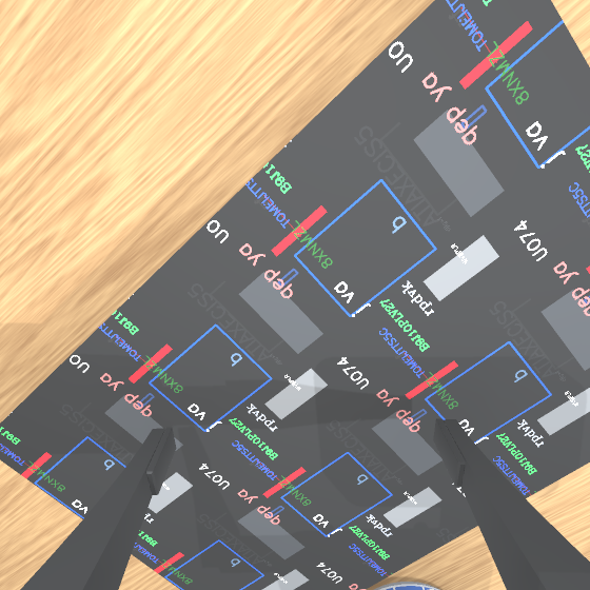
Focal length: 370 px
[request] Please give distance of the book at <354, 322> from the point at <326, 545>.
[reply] 0.108 meters.
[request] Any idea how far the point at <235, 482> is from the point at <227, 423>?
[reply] 0.030 meters.
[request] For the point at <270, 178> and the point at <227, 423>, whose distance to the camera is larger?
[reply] The point at <227, 423>.
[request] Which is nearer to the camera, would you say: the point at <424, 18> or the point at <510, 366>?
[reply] The point at <424, 18>.
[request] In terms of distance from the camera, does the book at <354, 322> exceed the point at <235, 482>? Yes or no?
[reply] No.
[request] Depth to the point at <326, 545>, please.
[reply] 0.167 meters.
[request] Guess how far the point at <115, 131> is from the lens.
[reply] 0.135 meters.
